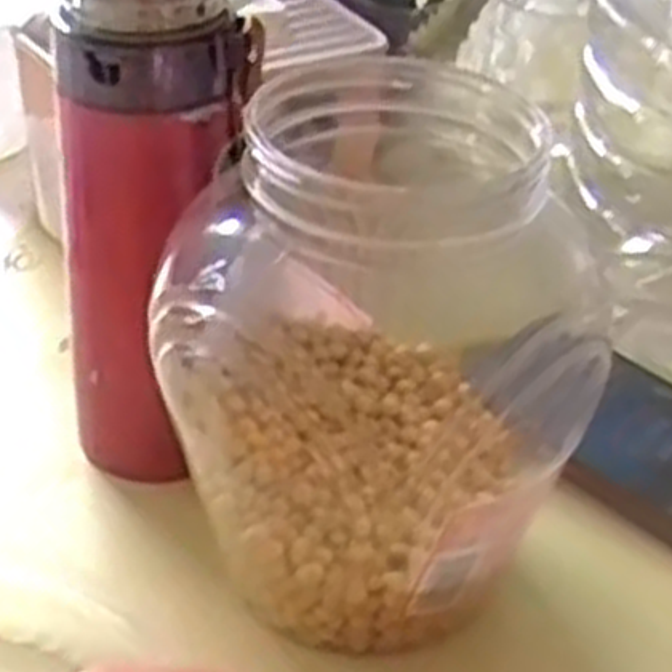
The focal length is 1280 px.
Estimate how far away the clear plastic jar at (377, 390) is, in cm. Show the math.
Endpoints: (377, 56), (377, 653)
Real size ~ 20.7 cm
Size in pixels = 653 - 56 = 597 px
Distance = focal length * real size / size in pixels = 1280 * 20.7 / 597 = 44.4 cm
